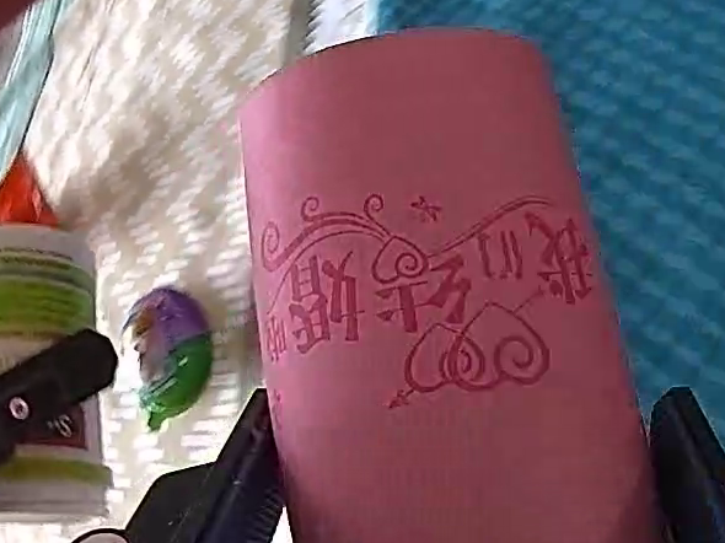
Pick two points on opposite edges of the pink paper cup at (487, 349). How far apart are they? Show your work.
Actual size ≈ 5.0 cm
Edge pixels: (265, 385), (618, 328)
Size in the image = √((618 − 265)² + (385 − 328)²) = 358 px
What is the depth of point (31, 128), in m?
0.524
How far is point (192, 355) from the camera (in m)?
0.318
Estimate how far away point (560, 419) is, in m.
0.093
